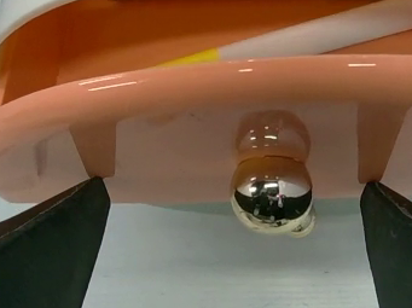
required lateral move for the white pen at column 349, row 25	right
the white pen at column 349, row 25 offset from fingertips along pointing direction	49 millimetres
